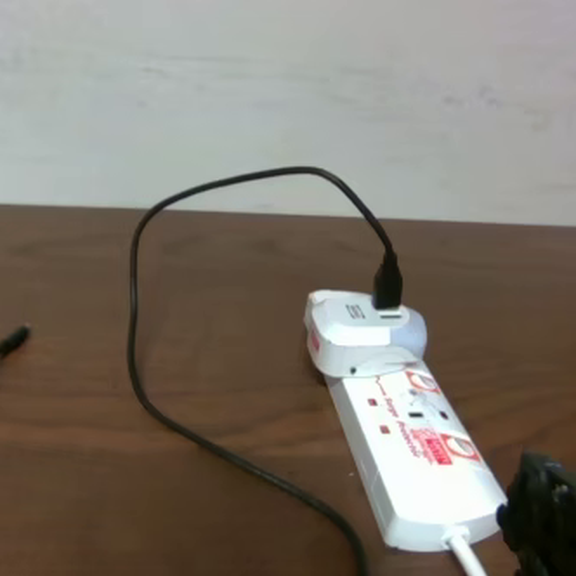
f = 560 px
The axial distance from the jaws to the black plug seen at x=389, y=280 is 24.7 cm.
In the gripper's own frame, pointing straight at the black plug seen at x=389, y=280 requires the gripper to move down.
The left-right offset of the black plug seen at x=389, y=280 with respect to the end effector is 10.5 cm to the right.
